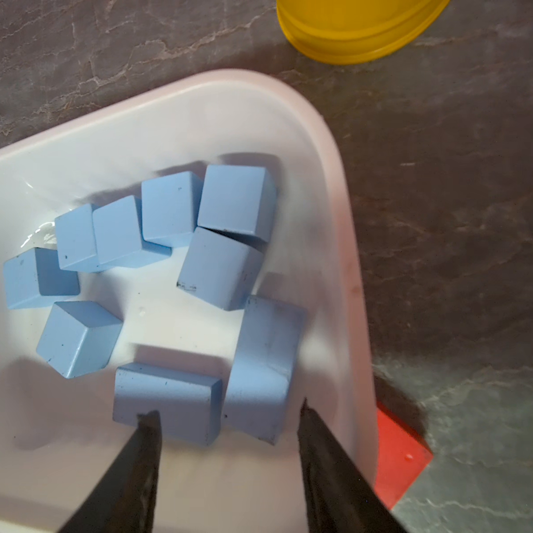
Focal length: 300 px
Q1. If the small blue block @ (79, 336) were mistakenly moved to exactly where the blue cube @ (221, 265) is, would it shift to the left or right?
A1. right

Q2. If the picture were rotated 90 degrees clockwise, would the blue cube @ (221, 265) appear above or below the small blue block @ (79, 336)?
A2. below

